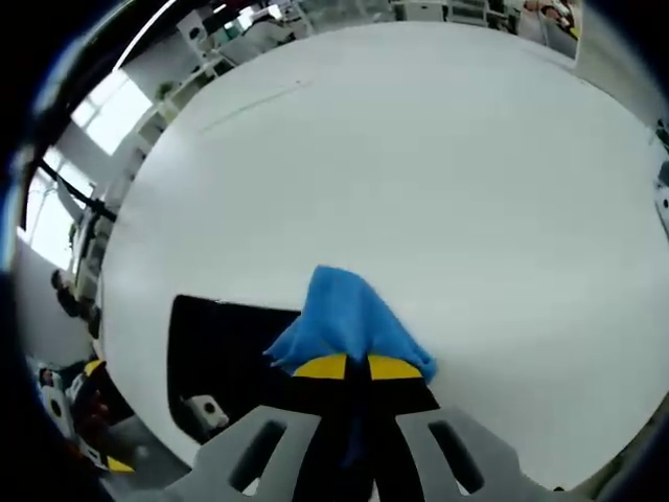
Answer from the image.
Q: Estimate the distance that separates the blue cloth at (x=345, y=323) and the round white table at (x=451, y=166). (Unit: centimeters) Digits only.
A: 15.6
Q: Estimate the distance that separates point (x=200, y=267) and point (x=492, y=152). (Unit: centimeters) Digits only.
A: 32.3
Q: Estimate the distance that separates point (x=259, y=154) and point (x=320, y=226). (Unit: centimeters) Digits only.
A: 15.1
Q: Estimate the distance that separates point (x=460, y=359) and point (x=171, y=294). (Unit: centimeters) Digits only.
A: 29.8
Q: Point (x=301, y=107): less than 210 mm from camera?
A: No.
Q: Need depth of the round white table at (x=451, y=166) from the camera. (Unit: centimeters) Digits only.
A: 16.7
